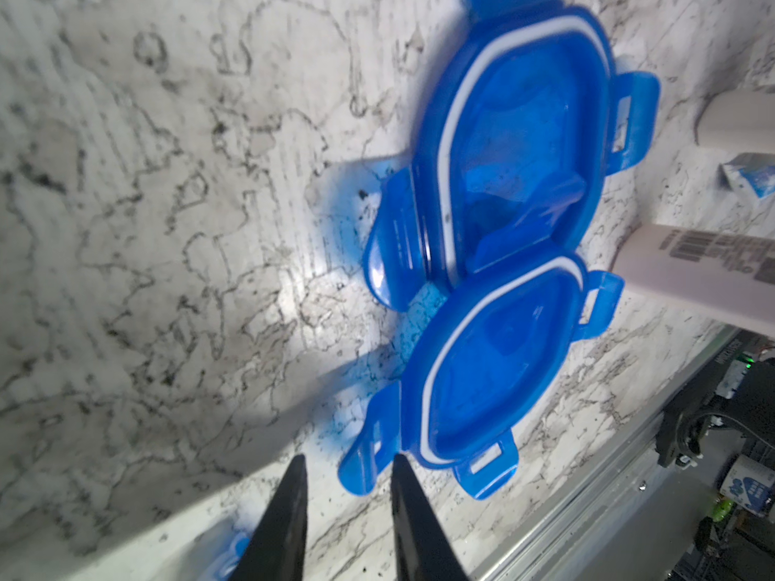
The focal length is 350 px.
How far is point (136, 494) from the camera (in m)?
0.080
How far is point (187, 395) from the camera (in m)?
0.079
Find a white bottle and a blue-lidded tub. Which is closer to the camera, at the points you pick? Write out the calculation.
White bottle: at (755, 283), depth ≈ 12.9 cm
Blue-lidded tub: at (489, 207), depth ≈ 10.1 cm
Compare the depths: 10.1 < 12.9
Answer: blue-lidded tub
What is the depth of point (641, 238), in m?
0.163
